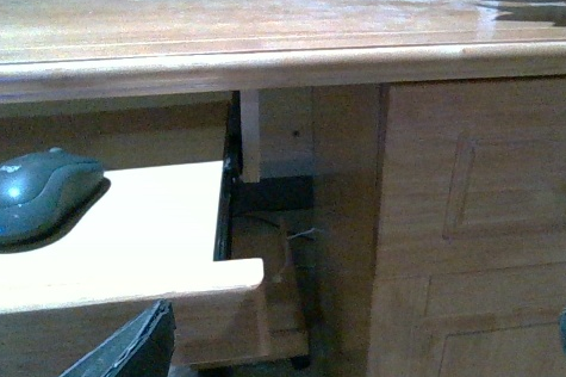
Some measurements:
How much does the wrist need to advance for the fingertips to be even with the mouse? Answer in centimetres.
approx. 15.5 centimetres

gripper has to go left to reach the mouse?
yes

